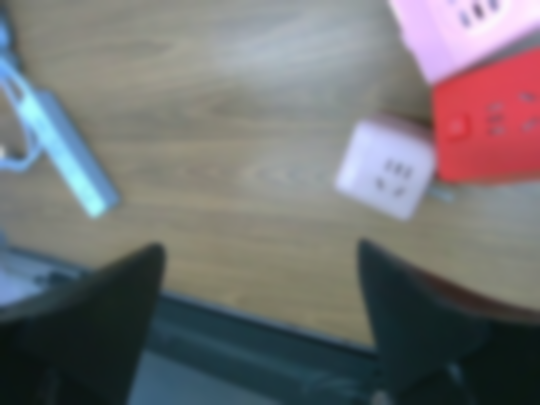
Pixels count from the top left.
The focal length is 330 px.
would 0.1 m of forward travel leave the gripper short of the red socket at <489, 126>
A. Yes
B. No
B. No

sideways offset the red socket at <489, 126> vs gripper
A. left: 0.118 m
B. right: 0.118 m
B. right: 0.118 m

